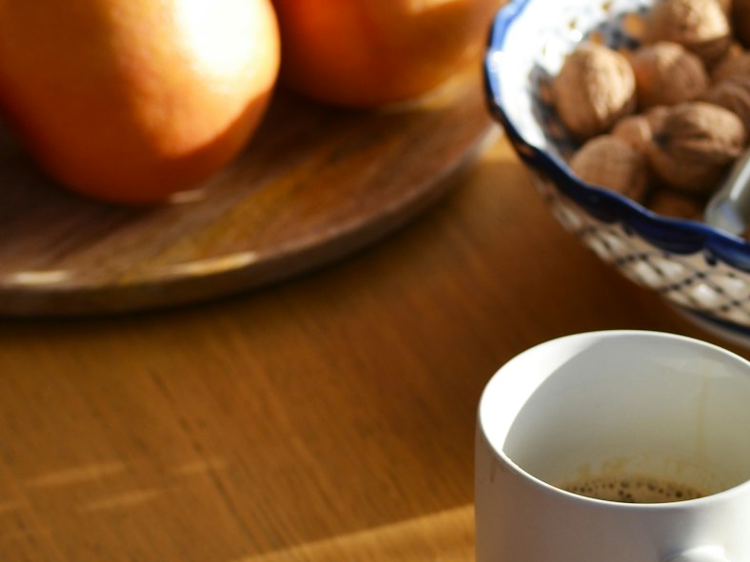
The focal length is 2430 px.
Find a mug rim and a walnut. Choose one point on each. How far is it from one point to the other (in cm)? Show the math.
Mug rim: pixel (640, 336), depth ≈ 62.7 cm
Walnut: pixel (592, 89), depth ≈ 78.4 cm
Offset across the image ≈ 7.4 cm
Depth offset = 78.4 − 62.7 = 15.7 cm
Distance = √(offset across the image² + depth offset²) = √(7.4² + 15.7²) = 17.4 cm
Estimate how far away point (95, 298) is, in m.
0.770
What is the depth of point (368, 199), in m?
0.812
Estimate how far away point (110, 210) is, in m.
0.811
